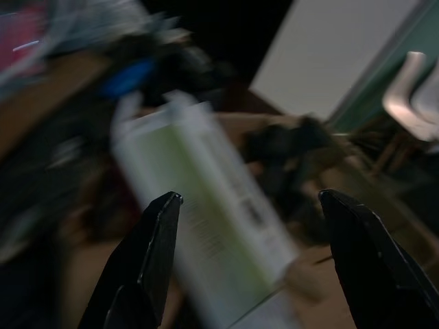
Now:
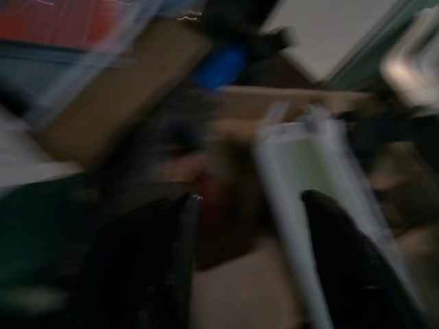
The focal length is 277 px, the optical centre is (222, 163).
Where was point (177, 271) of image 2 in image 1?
on the gripper
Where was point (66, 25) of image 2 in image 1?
out of view
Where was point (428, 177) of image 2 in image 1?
[379, 190]
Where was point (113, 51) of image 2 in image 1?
[14, 78]
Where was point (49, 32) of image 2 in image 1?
out of view
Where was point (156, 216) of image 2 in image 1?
on the gripper
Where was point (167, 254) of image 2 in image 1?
on the gripper
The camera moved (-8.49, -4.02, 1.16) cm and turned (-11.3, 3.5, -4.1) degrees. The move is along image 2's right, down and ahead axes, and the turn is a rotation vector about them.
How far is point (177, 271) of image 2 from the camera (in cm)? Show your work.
Same point in image 1: it moves with the camera, so can't triangulate
Depth by eye ≈ 6.8 cm
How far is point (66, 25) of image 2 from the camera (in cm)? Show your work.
Same point in image 1: out of view, so can't triangulate
Depth by eye ≈ 14.2 cm
